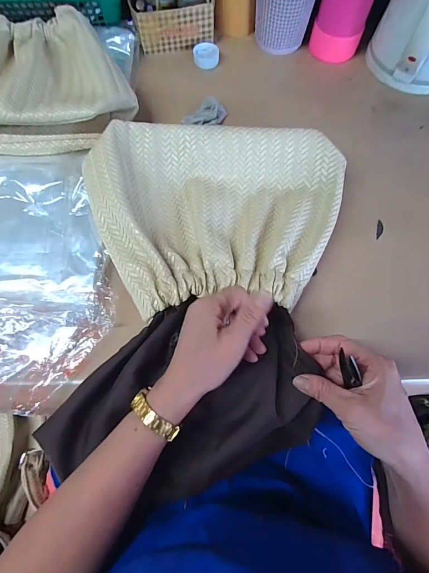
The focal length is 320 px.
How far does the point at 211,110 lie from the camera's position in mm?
469

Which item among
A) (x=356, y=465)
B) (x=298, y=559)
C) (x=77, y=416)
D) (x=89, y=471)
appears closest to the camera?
(x=298, y=559)

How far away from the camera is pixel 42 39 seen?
1.536ft

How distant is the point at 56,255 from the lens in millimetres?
395

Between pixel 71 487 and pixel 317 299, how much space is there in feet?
1.02

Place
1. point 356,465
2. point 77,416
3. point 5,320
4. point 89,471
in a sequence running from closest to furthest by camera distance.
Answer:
point 89,471, point 77,416, point 5,320, point 356,465

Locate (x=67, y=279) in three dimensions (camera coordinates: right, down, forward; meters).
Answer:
(-0.178, -0.009, 0.387)

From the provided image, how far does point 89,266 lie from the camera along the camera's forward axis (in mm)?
389

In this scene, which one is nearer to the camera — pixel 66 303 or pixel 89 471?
pixel 89 471

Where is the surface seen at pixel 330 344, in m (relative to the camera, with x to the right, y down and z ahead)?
(0.112, 0.056, 0.316)

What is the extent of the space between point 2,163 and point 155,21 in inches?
12.62

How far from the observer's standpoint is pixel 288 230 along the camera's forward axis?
37.7cm

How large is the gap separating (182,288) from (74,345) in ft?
0.46

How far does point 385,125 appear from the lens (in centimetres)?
47.1

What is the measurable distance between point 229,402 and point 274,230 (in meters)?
0.21

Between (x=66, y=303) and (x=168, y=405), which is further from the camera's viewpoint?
(x=66, y=303)

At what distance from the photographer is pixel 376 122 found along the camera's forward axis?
1.557 feet

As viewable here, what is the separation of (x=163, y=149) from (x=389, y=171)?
12.21 inches

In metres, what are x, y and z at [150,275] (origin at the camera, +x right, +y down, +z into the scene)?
(-0.071, -0.012, 0.351)

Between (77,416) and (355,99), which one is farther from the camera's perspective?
(355,99)

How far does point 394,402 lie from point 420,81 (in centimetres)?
48.8

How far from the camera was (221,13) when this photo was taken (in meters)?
0.53

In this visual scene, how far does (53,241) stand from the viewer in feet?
1.31
